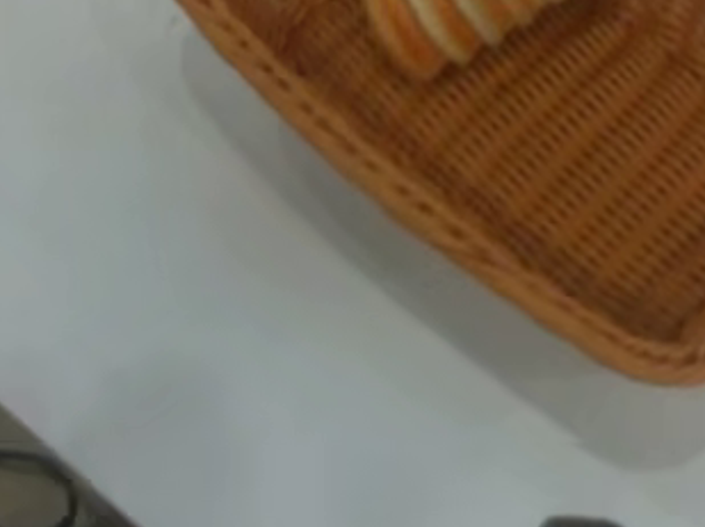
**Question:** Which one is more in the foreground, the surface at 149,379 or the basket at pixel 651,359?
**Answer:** The basket at pixel 651,359, it seems.

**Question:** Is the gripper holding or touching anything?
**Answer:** No object can be seen in the gripper's grasp, and the gripper itself isn't clearly in view.

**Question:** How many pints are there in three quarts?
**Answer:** There are six pints in three quarts.

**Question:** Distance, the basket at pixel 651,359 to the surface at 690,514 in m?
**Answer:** My estimate is 0.099 meters.

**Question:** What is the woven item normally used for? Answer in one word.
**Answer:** Holding

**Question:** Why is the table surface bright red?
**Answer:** The table surface isn't red; it's a pale greyish white.

